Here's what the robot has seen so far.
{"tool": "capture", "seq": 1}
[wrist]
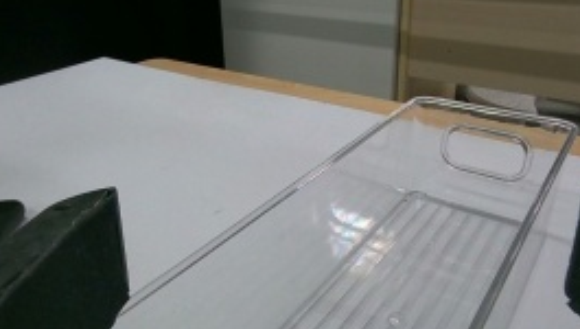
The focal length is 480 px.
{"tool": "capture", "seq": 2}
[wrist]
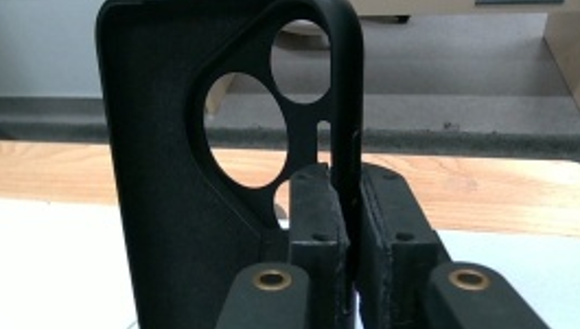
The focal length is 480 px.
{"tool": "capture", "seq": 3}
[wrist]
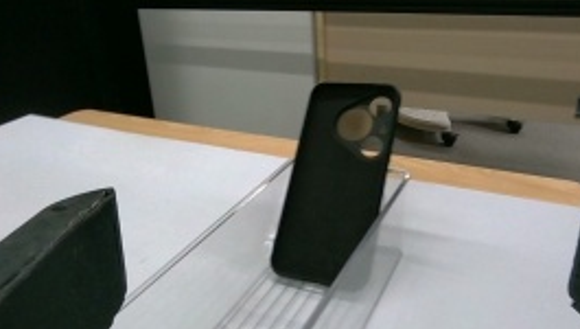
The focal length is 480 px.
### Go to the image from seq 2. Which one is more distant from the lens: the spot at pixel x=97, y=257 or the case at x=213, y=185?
spot at pixel x=97, y=257

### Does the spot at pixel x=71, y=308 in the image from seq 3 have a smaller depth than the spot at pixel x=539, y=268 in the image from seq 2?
Yes

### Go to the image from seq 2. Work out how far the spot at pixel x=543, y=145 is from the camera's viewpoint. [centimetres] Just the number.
129.9

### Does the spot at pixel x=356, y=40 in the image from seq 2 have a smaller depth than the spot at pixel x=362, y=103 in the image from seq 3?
Yes

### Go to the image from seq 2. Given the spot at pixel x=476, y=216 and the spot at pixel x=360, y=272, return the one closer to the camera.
spot at pixel x=360, y=272

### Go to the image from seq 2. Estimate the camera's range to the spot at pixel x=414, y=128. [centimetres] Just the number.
142.1

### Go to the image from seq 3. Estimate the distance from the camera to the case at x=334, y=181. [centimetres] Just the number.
37.6

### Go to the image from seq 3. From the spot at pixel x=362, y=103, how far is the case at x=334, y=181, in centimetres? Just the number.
7.0

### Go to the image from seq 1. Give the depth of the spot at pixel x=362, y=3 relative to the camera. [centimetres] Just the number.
155.6

